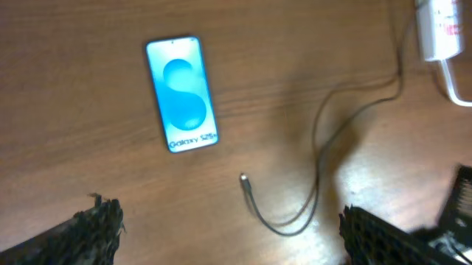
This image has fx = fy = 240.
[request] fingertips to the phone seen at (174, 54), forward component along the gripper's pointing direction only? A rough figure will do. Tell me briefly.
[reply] Estimated 11 in.
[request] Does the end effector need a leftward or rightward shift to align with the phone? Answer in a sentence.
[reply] The answer is left.
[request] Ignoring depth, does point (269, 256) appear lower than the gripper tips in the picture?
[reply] Yes.
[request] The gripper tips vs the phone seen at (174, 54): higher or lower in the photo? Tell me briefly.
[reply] In the photo, the gripper tips appear lower than the phone seen at (174, 54).
